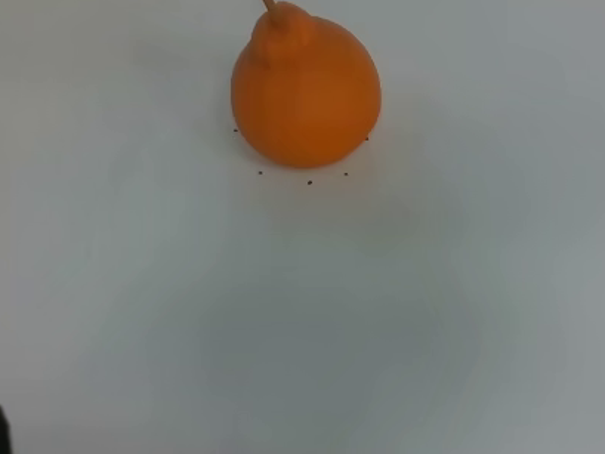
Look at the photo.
lens-to-surface at column 86, row 439 distance	35.4 cm
Distance (the surface at column 86, row 439, the surface at column 79, row 45)	24.9 cm
sensor-to-surface at column 30, row 450 distance	35.2 cm
the surface at column 193, row 397 camera depth	36.4 cm
lens-to-surface at column 448, row 237 distance	41.2 cm
